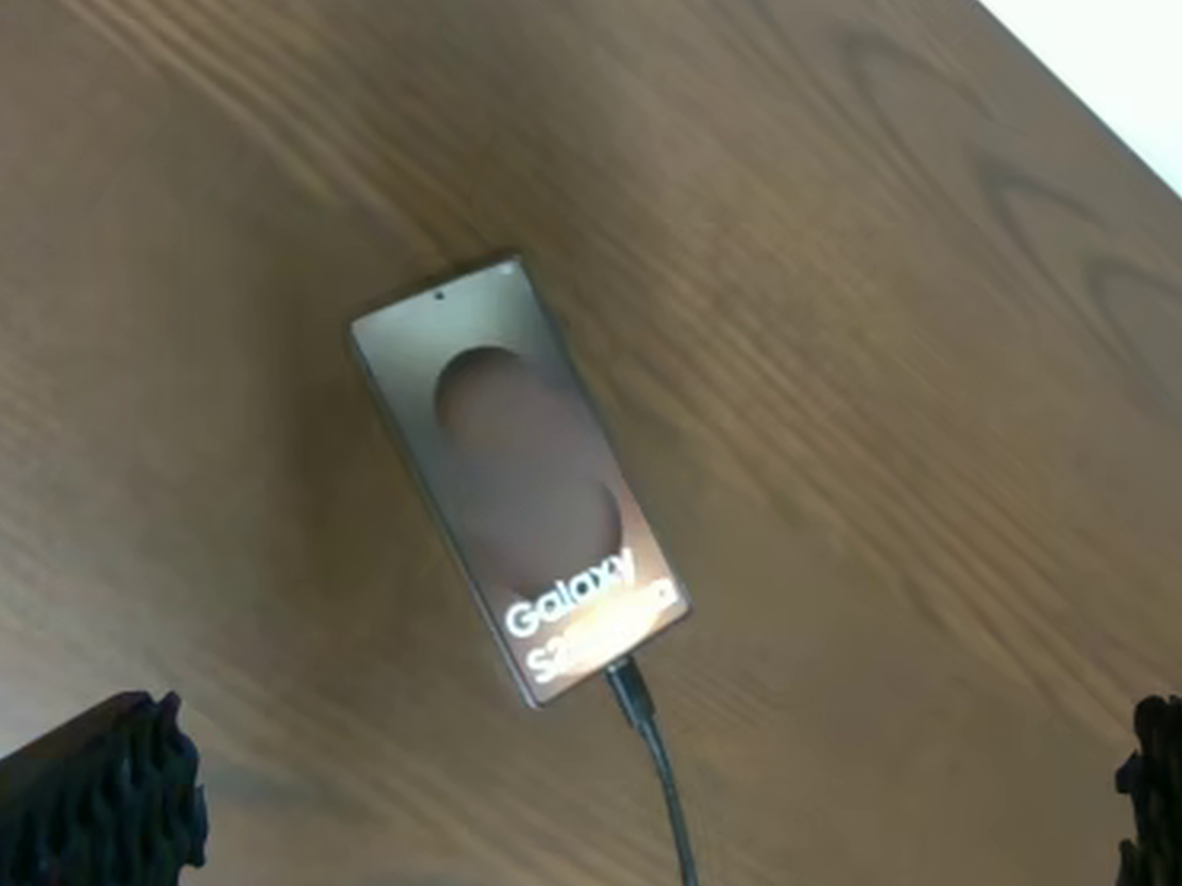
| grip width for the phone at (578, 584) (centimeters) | 7.3 |
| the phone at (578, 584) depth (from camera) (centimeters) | 40.1 |
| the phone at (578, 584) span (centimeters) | 16.0 |
